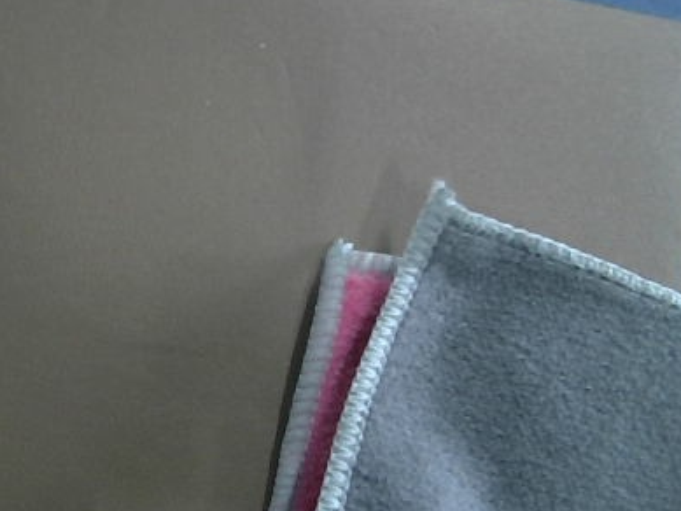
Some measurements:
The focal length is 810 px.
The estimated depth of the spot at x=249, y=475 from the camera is 0.19 meters.
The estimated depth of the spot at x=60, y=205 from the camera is 0.19 meters.
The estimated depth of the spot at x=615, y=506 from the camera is 0.21 meters.
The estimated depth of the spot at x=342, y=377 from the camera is 0.20 meters.
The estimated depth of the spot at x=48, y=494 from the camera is 0.18 meters.
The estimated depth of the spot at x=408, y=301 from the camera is 0.20 meters.
